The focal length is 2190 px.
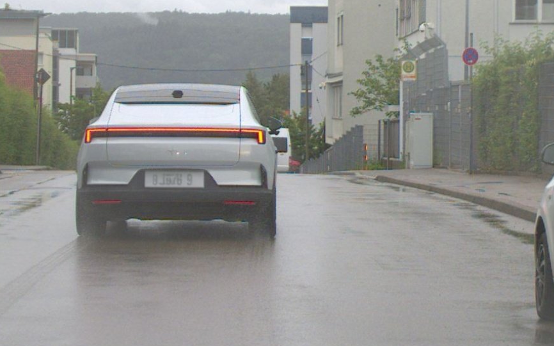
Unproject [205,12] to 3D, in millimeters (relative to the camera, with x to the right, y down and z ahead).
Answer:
(-661, -1481, 20363)

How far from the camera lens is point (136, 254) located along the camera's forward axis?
20.4m

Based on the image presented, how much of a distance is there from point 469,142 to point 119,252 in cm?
3650

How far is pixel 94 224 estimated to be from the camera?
67.5 feet

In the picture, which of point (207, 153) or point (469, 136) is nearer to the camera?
point (207, 153)

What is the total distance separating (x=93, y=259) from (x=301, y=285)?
2865mm

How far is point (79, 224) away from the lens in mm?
20486

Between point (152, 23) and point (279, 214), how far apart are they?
2.14 metres

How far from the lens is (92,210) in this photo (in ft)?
67.7

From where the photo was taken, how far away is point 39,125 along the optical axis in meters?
76.5

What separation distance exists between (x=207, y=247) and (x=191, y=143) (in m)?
0.97

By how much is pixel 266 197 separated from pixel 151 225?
110 centimetres

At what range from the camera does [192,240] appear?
67.4 ft

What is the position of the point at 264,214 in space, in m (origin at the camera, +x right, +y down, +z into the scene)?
(-0.12, 0.39, 20.76)

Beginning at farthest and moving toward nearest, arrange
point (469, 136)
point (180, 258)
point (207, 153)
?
point (469, 136) → point (207, 153) → point (180, 258)

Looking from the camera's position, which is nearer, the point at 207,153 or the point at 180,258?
the point at 180,258

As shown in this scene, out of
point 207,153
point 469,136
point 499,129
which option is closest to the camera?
point 207,153

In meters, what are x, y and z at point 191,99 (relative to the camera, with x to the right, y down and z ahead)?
(-0.82, -0.70, 21.03)

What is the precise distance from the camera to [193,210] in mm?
20501

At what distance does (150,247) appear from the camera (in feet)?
66.9

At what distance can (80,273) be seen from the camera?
16.7 meters

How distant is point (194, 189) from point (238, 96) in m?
1.11
